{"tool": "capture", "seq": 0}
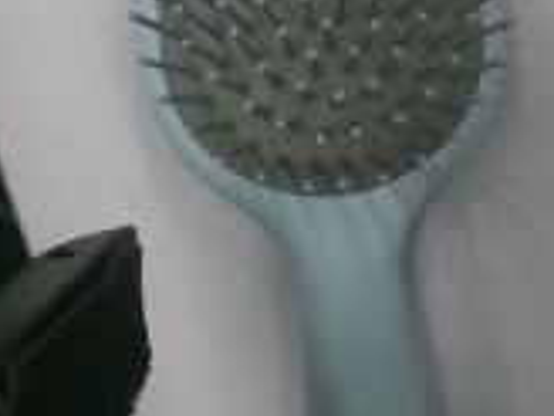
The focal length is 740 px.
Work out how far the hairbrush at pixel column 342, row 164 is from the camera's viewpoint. 5.5 in
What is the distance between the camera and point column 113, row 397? 3.5 in
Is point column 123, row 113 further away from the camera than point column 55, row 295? yes
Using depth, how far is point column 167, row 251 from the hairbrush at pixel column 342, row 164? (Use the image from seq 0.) 1.8 in
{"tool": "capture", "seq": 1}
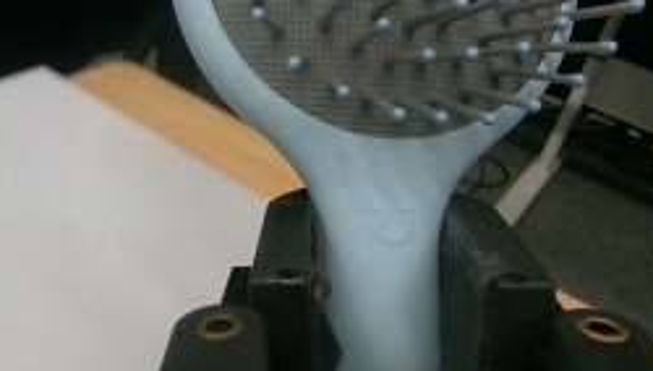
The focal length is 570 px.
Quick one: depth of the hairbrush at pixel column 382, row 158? 3.3 in
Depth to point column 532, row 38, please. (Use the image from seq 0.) 6.2 in
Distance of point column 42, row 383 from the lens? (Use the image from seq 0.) 2.9 in
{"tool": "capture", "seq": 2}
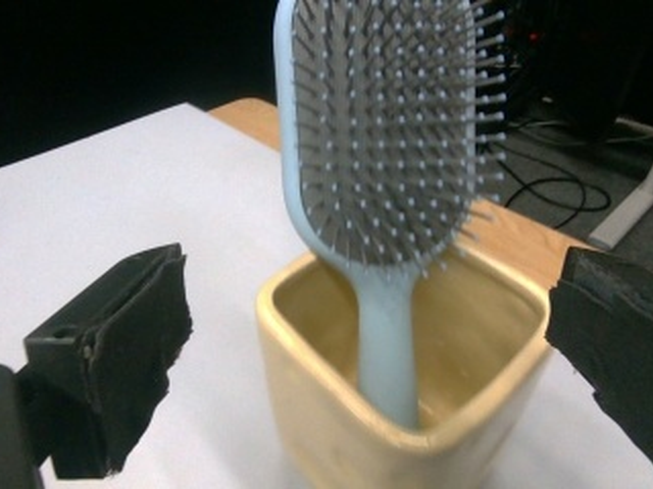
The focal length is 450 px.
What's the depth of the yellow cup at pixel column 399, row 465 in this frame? 4.7 in
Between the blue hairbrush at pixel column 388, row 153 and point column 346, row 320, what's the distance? 3.3 in
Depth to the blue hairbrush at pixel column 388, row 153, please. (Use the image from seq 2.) 5.8 in
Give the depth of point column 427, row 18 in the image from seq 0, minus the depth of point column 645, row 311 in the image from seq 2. 2.8 in
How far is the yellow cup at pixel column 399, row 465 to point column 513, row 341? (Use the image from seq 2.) 3.0 in
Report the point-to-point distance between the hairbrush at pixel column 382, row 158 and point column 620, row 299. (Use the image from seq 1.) 59.8 in
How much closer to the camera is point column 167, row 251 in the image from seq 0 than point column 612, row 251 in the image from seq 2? 44.1 in
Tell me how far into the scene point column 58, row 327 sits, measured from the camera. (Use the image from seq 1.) 13.1 in
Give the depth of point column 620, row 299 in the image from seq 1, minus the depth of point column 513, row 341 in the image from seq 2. 48.1 in
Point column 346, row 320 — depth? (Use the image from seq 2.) 7.9 in
